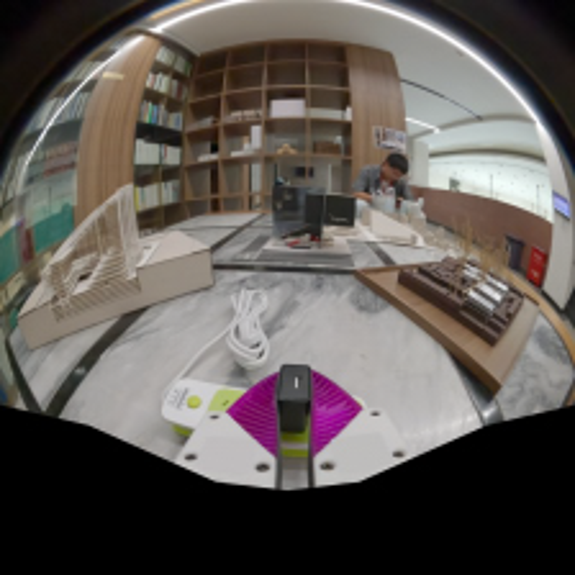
Is it the pale desk at <155, 347> or pixel <193, 232> that's farther from the camera? Reply in plain English. Answer: Pixel <193, 232> is the more distant one.
What is the distance between the camera and pixel <447, 163>? A rough figure will do. Reply in plain English. Answer: 4912 millimeters.
Please tell me the depth of pixel <250, 440> as seen from the camera. A rough figure will do. Reply in plain English. Answer: That's 77 millimeters.
Estimate the distance between the camera and pixel <435, 252>. A rough figure will do. Reply in plain English. Answer: 789 millimeters, roughly.
How far off is pixel <214, 109> from whoever took this picture? A rough figure will do. Reply in plain English. Answer: 2338 millimeters.
